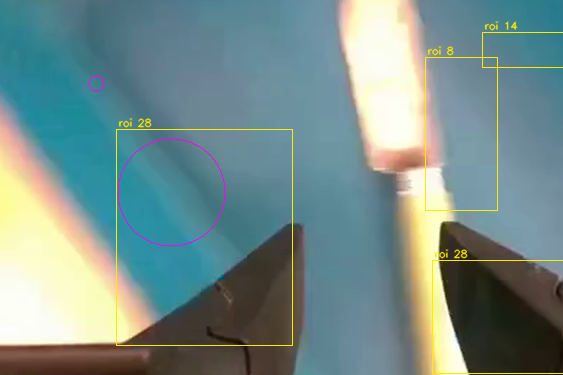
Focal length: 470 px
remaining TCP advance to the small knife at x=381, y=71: 7.6 centimetres.
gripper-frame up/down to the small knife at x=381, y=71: Up: 2.9 centimetres.
